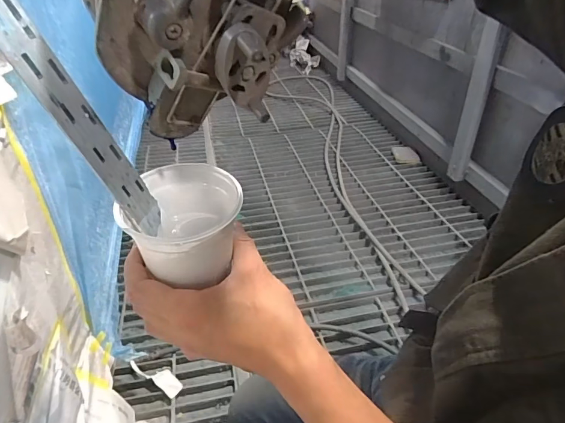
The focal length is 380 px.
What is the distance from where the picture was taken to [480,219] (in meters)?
1.330

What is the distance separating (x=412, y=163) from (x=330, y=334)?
3.131ft

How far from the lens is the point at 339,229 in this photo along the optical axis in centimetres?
130.1

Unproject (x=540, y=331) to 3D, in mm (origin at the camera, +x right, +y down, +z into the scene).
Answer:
(156, 73, 233)

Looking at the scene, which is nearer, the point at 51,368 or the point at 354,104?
the point at 51,368

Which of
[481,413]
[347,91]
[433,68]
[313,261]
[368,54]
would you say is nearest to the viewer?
[481,413]

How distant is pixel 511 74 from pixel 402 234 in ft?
1.862

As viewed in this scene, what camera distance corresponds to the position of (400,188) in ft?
4.908

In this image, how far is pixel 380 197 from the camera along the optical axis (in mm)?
1454

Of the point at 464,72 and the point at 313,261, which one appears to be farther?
the point at 464,72

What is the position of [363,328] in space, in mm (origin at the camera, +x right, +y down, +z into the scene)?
(211, 303, 995)

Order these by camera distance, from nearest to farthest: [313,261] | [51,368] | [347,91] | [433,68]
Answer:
1. [51,368]
2. [313,261]
3. [433,68]
4. [347,91]

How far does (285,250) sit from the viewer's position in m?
1.222

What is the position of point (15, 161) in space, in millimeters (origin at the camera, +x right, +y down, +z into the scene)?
(-320, -60, 462)

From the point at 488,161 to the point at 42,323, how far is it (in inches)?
51.07

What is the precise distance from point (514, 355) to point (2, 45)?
348 mm

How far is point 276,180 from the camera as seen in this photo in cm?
155.0

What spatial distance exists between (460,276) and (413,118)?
1375 mm

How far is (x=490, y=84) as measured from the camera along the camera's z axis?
3.926 feet

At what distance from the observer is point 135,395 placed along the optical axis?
2.786 ft

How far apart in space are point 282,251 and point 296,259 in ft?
0.188

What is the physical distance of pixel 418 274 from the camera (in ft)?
3.646

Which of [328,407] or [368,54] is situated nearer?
[328,407]
